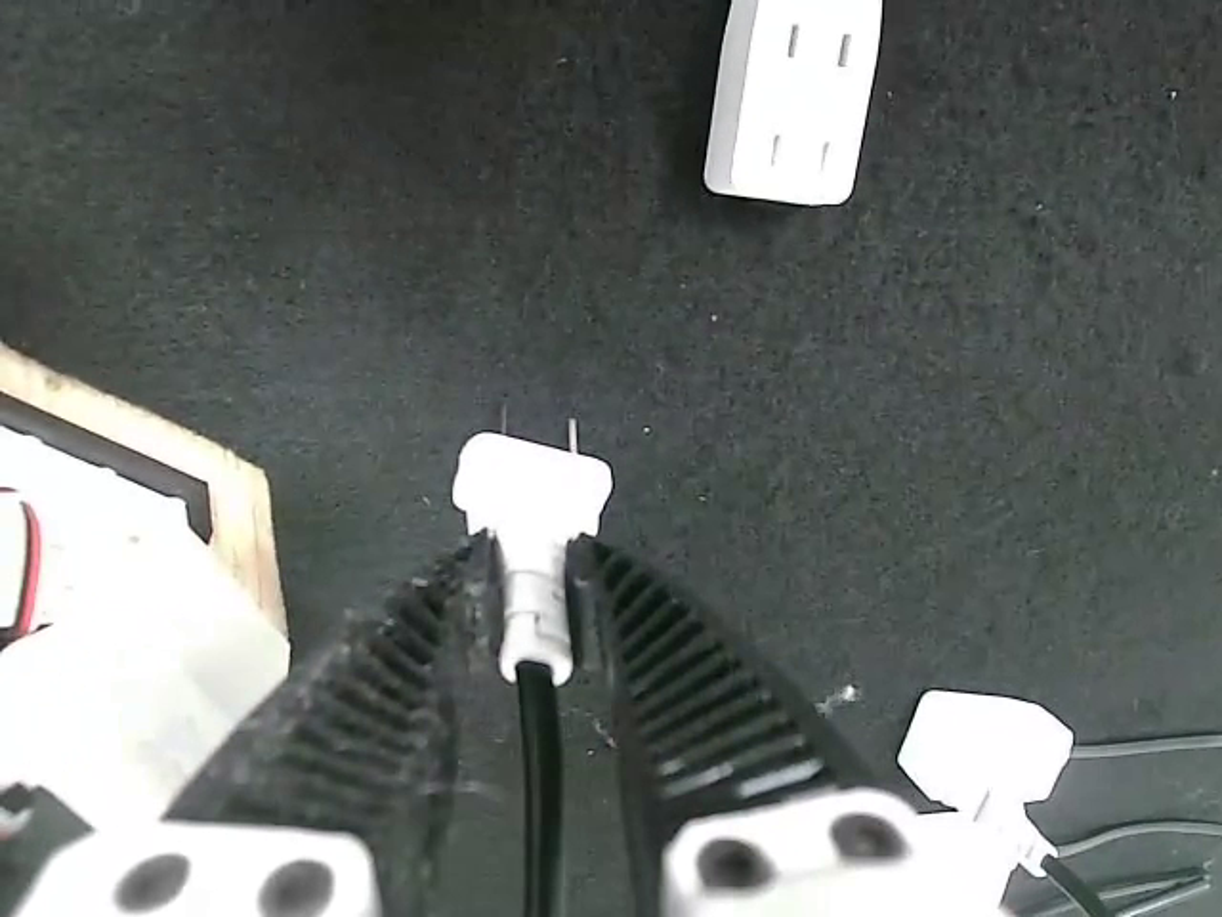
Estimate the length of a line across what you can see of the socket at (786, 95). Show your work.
Actual size ≈ 3.3 cm
Endpoints: (717, 85), (868, 108)
Size in the image = √((868 − 717)² + (108 − 85)²) = 153 px
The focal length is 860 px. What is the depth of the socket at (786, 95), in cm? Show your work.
Distance from the camera = focal length × actual size / size in the image = 860 × 3.3 / 153 = 18.5 cm
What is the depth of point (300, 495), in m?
0.20
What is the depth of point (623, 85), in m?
0.19
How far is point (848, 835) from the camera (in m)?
0.08
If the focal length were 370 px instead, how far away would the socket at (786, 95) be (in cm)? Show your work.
Distance from the camera = focal length × actual size / size in the image = 370 × 3.3 / 153 = 8.0 cm
